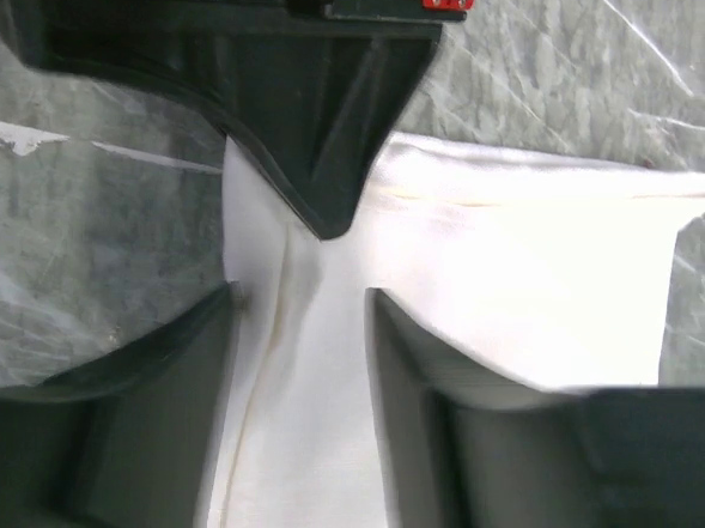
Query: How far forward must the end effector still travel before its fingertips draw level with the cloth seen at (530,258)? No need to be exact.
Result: For the fingertips to be even with the cloth seen at (530,258), the arm must advance 0.06 meters.
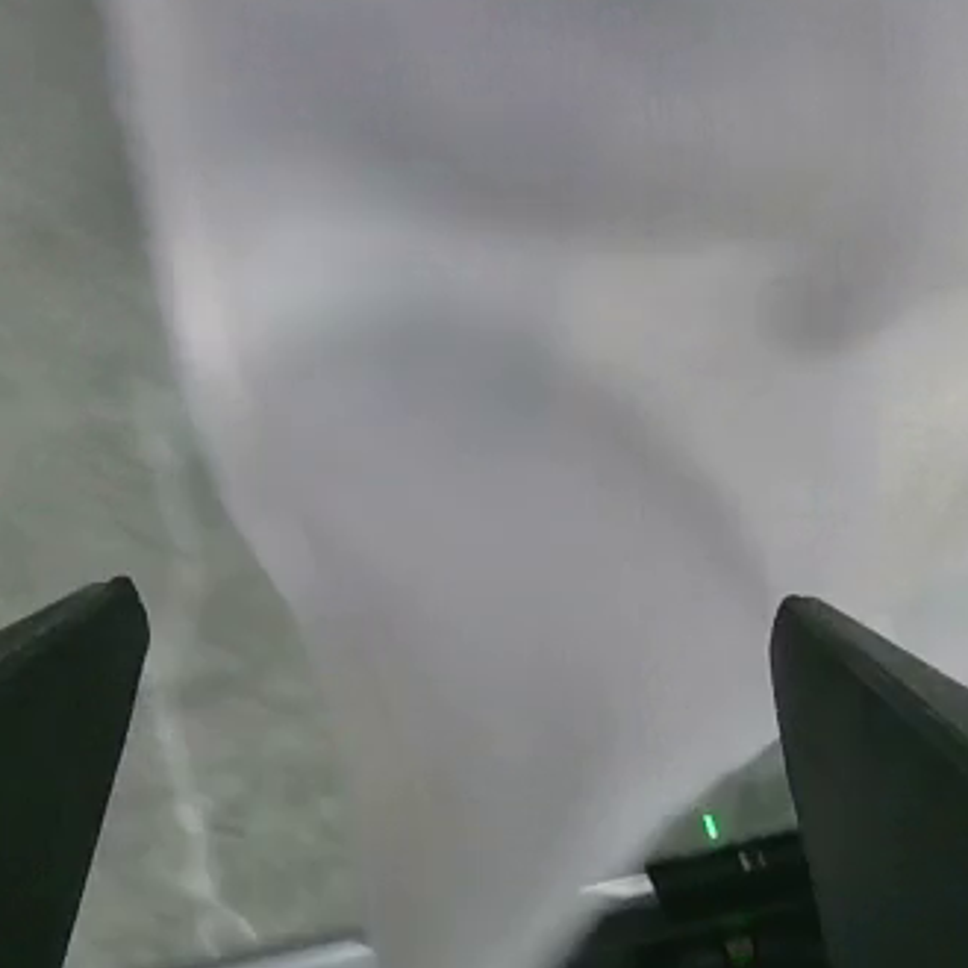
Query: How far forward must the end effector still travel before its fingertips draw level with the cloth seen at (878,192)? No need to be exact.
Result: For the fingertips to be even with the cloth seen at (878,192), the arm must advance 0.08 meters.
